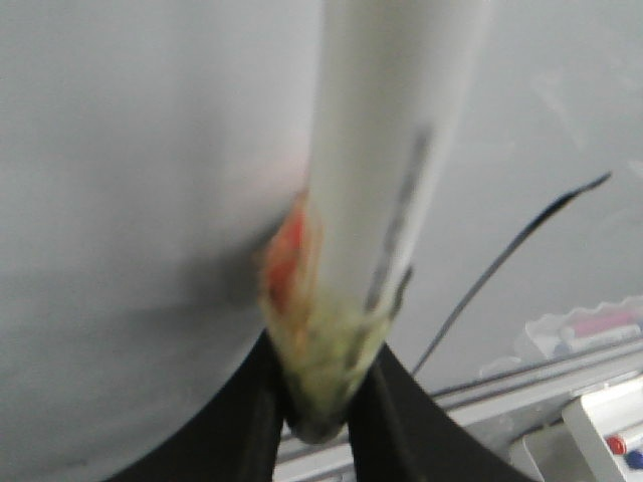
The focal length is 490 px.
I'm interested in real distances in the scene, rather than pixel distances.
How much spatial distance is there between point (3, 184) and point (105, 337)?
47 mm

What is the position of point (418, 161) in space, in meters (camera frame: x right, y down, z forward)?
(0.018, -0.011, 0.093)

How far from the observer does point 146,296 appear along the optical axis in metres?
0.10

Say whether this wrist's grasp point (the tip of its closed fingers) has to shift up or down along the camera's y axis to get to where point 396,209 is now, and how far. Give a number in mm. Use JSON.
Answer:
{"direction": "up", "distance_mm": 36}

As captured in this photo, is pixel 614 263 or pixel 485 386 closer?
pixel 614 263

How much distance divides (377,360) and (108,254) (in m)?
0.05

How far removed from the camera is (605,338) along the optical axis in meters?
0.27

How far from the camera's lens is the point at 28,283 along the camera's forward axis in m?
0.09

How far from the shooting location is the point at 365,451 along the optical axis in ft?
0.31

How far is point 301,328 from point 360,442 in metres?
0.03

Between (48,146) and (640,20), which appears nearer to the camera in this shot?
(48,146)

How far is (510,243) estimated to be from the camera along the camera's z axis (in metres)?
0.14

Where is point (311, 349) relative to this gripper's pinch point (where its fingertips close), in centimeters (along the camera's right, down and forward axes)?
(-0.2, -0.8, -2.0)

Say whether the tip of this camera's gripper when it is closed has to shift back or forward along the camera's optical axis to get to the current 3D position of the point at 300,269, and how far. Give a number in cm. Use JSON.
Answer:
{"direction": "back", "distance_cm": 2.2}

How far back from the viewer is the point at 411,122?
0.269ft

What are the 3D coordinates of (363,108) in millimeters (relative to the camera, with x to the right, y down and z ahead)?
(6, -18, 77)

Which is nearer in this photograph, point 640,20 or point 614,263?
point 640,20

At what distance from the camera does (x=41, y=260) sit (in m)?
0.08

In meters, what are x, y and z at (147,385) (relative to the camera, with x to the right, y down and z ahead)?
(-0.046, 0.043, 0.130)

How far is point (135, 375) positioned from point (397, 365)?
0.07 meters

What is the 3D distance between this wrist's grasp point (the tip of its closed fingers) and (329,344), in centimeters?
2.3

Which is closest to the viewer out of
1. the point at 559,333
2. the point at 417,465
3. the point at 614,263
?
the point at 417,465

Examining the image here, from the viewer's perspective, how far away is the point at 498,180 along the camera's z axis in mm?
116

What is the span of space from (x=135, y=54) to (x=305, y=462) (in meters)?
0.23

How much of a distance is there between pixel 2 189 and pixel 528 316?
7.31 inches

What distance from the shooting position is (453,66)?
0.08 meters

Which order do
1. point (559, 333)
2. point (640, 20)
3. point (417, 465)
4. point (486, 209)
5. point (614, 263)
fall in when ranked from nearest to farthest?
point (417, 465) → point (640, 20) → point (486, 209) → point (614, 263) → point (559, 333)
